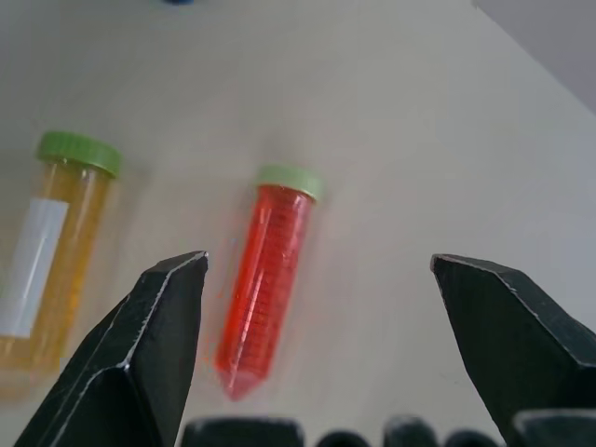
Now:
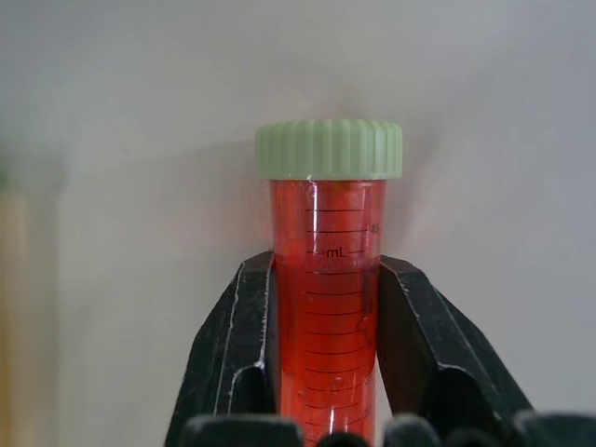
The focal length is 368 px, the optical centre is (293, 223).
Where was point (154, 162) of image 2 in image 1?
[181, 179]
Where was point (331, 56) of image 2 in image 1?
[281, 145]
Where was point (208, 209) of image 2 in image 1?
[208, 208]
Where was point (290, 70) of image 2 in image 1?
[261, 147]
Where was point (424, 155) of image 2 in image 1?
[323, 196]
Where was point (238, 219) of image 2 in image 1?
[224, 215]
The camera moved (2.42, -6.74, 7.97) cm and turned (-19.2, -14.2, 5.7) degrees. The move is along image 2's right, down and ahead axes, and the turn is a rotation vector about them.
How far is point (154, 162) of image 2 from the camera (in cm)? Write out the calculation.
Match in image 1: (181, 179)
Lens distortion: small
With the camera's turn undone = (181, 179) rotated by (19.2, 14.2, -5.7) degrees = (260, 56)
Shift in x = 260 - 154 = 106 px
Pixels from centre = 260 - 293 = -33 px
Depth = (focal length * move right - pixels from centre * move ahead) / shift = (368 * 2.42 - (-33) * 7.97) / 106 = (890.56 - (-263.01)) / 106 = 1153.57 / 106 = 10.9 cm
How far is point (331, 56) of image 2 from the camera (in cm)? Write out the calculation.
Match in image 1: (281, 145)
Lens distortion: small
With the camera's turn undone = (281, 145) rotated by (19.2, 14.2, -5.7) degrees = (363, -7)
Shift in y = -7 - 56 = -63 px
Pixels from centre = -7 - 223 = -230 px
Depth = (focal length * move down - pixels from centre * move ahead) / shift = (368 * (-6.74) - (-230) * 7.97) / (-63) = (-2480.32 - (-1833.1)) / (-63) = -647.22 / (-63) = 10.3 cm
